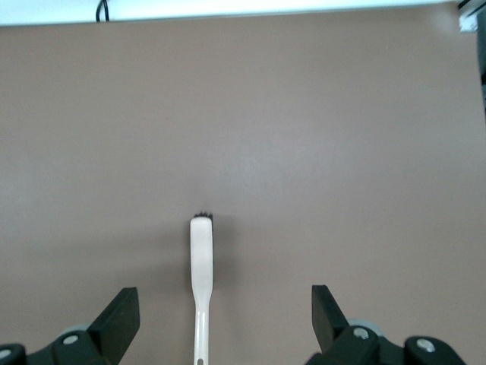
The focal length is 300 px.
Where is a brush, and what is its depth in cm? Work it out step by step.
Position in the image: (201, 223)
Edge pixels: (192, 288), (212, 288)
Size in pixels = 212 − 192 = 20 px
True size ≈ 3.5 cm
Depth = focal length × true size / size in pixels = 300 × 3.5 / 20 = 52.5 cm
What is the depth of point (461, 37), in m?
0.593
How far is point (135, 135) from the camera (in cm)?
56.0
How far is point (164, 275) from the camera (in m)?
0.559
